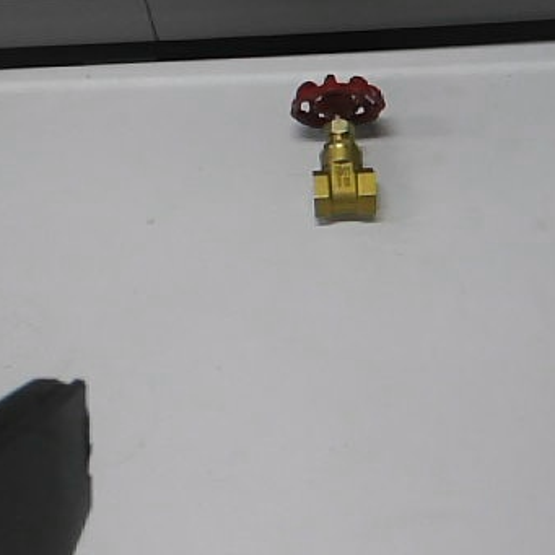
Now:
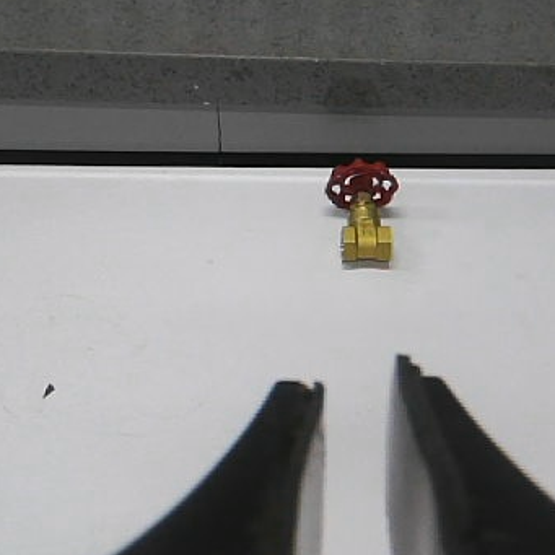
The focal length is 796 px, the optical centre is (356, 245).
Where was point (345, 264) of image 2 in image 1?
[319, 219]
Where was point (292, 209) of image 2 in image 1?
[253, 125]
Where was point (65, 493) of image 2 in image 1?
out of view
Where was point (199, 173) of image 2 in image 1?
[133, 73]
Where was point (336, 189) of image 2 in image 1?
[305, 107]
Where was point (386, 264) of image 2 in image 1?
[371, 217]
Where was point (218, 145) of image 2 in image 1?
[154, 33]
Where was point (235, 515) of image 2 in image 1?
on the gripper
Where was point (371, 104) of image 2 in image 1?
out of view
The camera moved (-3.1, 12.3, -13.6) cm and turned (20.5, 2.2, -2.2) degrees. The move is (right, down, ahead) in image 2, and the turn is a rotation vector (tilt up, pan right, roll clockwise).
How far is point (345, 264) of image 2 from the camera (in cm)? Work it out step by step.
In image 1: (319, 219)
Lens distortion: small
Without the rotation = (319, 219) rotated by (-20.5, -2.2, 2.2) degrees = (280, 511)
Parallax in y = 511 - 264 = 247 px
Pixels from centre = 511 - 245 = 266 px
Depth = (focal length * move down - pixels from centre * move ahead) / parallax = (796 * 12.3 - 266 * (-13.6)) / 247 = (9790.8 - (-3617.6)) / 247 = 13408.4 / 247 = 54.3 cm
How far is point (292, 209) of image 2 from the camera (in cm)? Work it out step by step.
In image 1: (253, 125)
Lens distortion: small
Without the rotation = (253, 125) rotated by (-20.5, -2.2, 2.2) degrees = (219, 409)
Parallax in y = 409 - 209 = 200 px
Pixels from centre = 409 - 245 = 164 px
Depth = (focal length * move down - pixels from centre * move ahead) / parallax = (796 * 12.3 - 164 * (-13.6)) / 200 = (9790.8 - (-2230.4)) / 200 = 12021.2 / 200 = 60.1 cm
